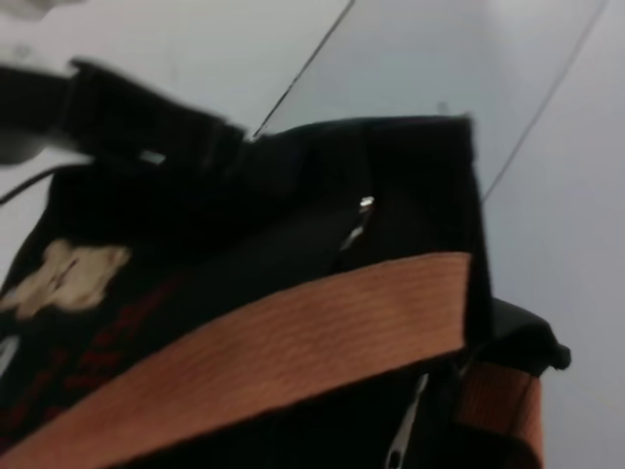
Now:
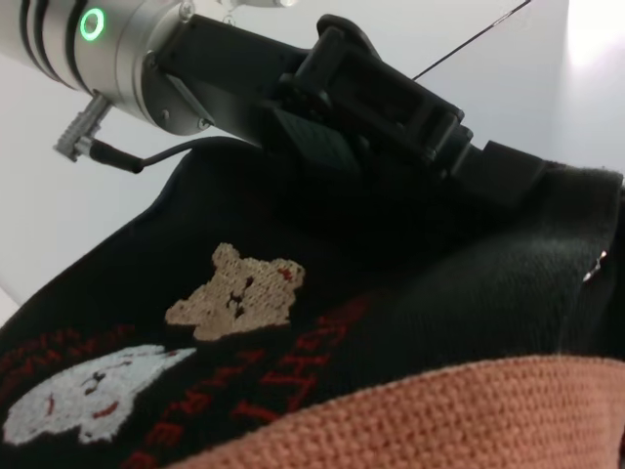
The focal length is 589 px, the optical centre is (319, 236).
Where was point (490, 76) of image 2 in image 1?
out of view
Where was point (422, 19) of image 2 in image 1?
out of view
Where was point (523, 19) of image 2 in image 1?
out of view
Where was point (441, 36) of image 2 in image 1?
out of view
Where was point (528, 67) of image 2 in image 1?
out of view
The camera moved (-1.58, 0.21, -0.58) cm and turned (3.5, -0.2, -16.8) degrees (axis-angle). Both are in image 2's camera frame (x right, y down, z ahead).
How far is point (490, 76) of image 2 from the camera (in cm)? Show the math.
Match in image 1: out of view, so can't triangulate
Depth by eye ≈ 77.7 cm
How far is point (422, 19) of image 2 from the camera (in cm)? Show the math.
Match in image 1: out of view, so can't triangulate
Depth by eye ≈ 78.5 cm
